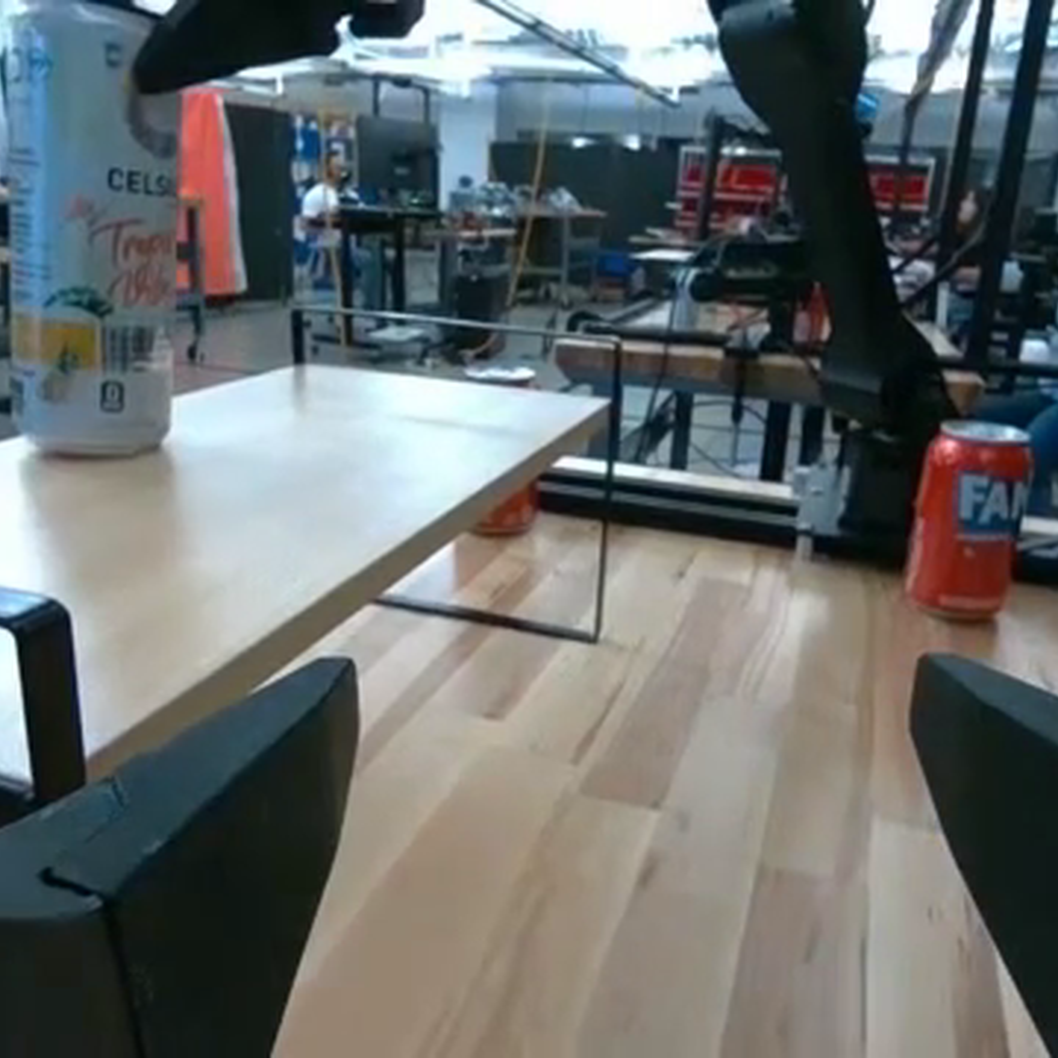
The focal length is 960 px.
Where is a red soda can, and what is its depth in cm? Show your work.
Position in the image: (974, 486)
Edges: (949, 614), (987, 424)
Size in pixels = √((987 − 949)² + (614 − 424)²) = 194 px
Real size ≈ 12.8 cm
Depth = focal length × real size / size in pixels = 960 × 12.8 / 194 = 63.3 cm
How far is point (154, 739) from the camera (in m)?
0.20
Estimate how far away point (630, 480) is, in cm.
83.8
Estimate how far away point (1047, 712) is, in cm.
8.7
